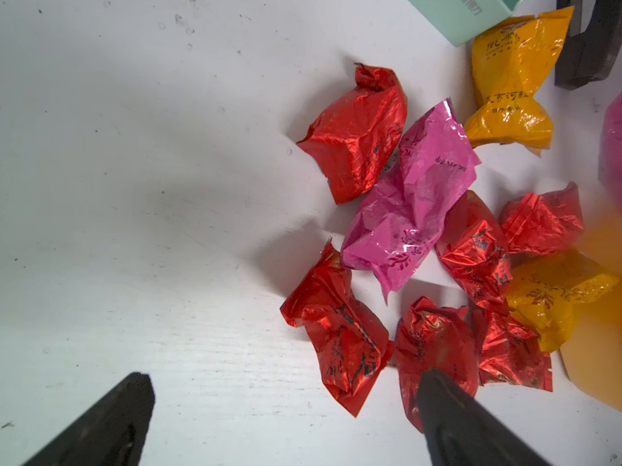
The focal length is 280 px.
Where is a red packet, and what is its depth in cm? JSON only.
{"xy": [349, 336], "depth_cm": 16.0}
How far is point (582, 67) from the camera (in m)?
0.270
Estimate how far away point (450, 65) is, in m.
0.233
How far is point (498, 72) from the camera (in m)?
0.204
